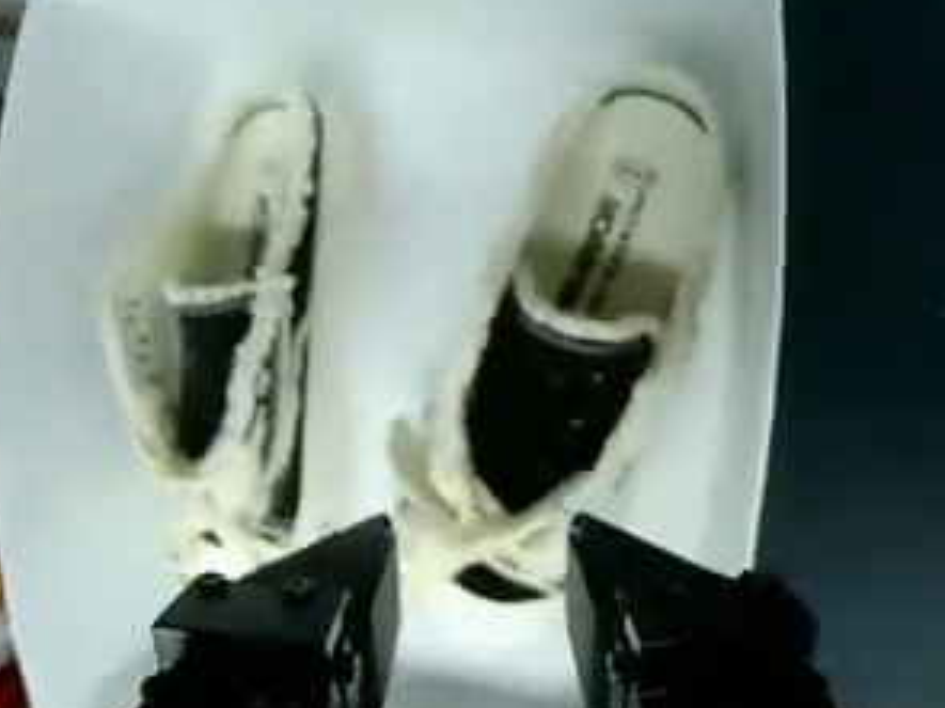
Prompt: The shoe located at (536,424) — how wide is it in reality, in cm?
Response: 7.0 cm

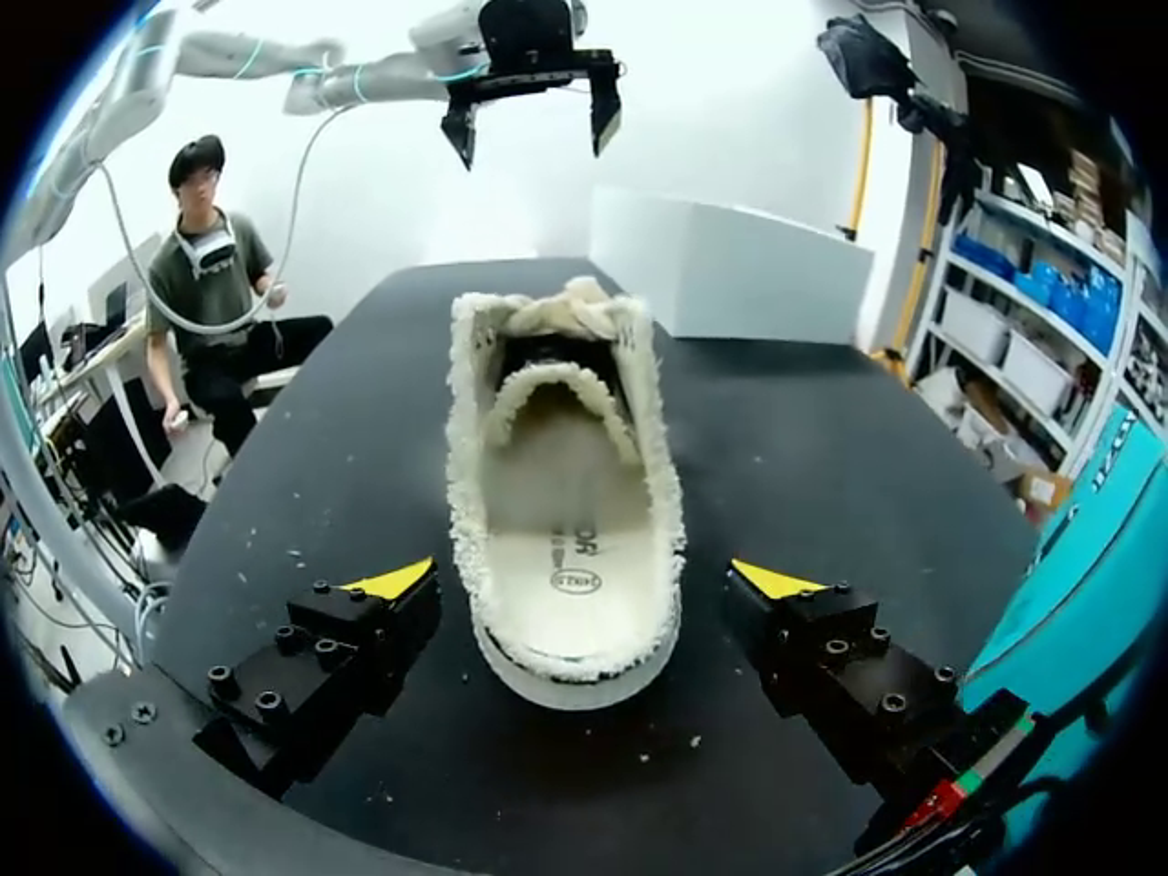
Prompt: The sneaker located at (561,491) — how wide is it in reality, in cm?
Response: 7.4 cm

